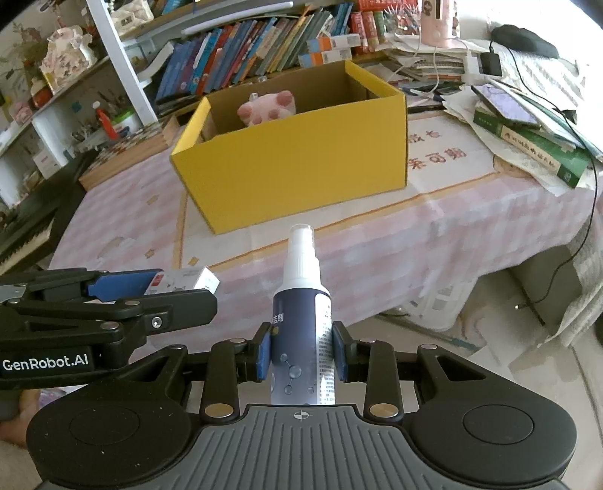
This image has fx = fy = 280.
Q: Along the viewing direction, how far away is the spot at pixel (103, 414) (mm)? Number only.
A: 45
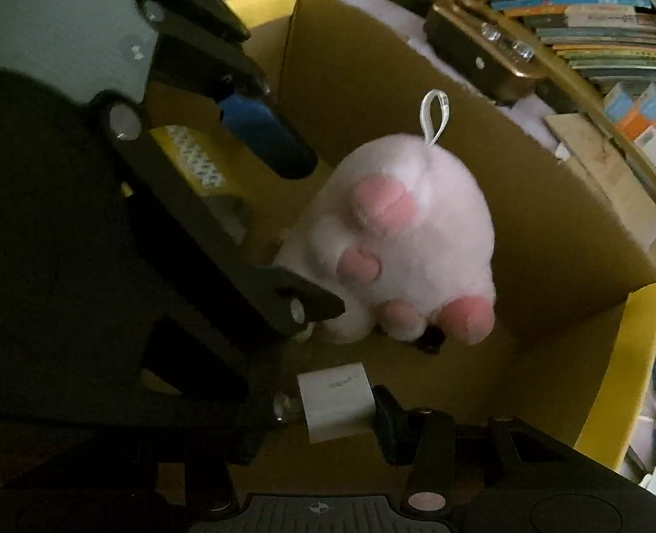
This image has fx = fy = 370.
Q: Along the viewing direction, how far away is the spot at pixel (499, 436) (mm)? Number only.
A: 74
